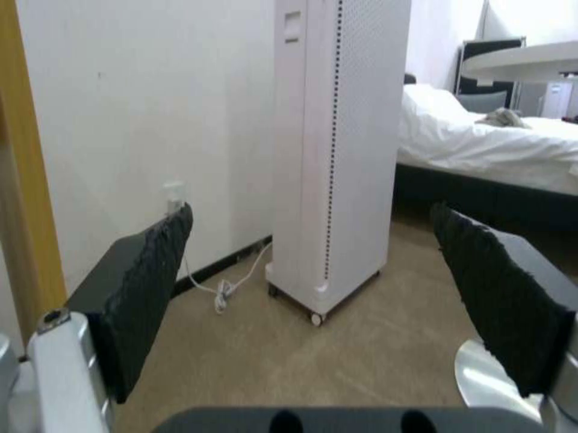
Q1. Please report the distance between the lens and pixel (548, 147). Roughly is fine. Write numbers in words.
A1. one thousand five hundred ninety millimetres

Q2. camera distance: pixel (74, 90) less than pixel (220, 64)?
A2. yes

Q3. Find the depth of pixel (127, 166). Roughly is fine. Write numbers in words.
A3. one thousand one hundred eleven millimetres

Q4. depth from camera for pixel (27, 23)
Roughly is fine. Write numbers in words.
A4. eight hundred forty-three millimetres

